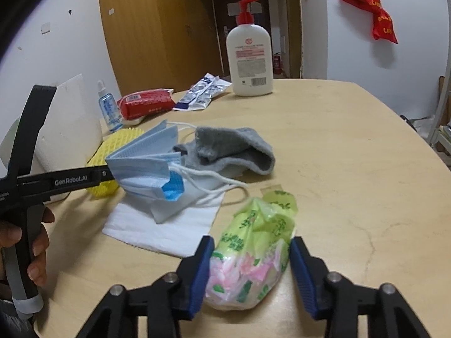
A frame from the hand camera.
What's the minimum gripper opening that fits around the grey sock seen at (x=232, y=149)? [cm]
Close to 4.4 centimeters.
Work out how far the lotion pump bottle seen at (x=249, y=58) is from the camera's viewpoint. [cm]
Roughly 28.6 centimeters from the viewpoint.
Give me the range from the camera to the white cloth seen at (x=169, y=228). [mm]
148 millimeters or so.
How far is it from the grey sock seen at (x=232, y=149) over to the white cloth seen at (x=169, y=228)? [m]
The distance is about 0.089 meters.
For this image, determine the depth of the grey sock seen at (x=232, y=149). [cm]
17.3 centimeters, roughly.
